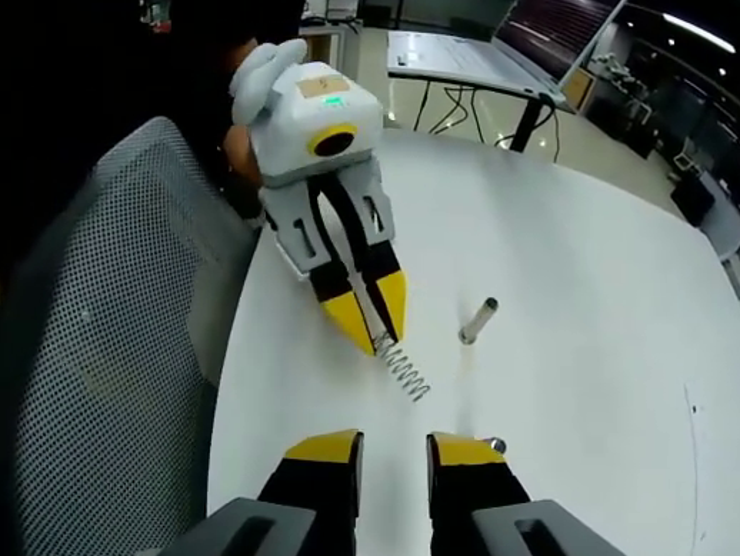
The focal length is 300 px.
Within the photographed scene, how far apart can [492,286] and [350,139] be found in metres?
0.21

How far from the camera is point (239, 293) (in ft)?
0.95

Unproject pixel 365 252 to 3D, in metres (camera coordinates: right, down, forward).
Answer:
(-0.003, -0.017, 0.202)

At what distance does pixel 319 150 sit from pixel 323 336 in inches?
6.12

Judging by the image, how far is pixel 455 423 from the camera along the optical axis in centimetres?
21.3

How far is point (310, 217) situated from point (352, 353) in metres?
0.12

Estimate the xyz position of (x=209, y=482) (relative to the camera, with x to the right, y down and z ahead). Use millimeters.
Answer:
(-128, 153, 170)

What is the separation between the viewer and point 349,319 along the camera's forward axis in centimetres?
19.1

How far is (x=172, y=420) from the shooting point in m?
0.18

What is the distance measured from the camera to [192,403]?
0.21 m

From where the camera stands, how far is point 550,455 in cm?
19.4

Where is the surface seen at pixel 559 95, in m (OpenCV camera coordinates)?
(0.270, -0.279, 0.322)

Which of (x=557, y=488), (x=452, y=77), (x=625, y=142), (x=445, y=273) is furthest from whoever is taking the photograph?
(x=625, y=142)

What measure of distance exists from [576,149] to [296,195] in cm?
330.7

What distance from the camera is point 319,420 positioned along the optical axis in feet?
0.69

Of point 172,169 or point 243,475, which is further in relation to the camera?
point 172,169

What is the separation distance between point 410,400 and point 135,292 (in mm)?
230

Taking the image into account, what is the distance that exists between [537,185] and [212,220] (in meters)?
0.46

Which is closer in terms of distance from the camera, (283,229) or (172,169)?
(283,229)

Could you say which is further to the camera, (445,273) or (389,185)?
(389,185)

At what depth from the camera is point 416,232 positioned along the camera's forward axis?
33.1 cm

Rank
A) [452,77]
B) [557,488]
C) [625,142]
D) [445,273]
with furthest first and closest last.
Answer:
[625,142]
[452,77]
[445,273]
[557,488]

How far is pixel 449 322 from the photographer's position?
26.7 centimetres
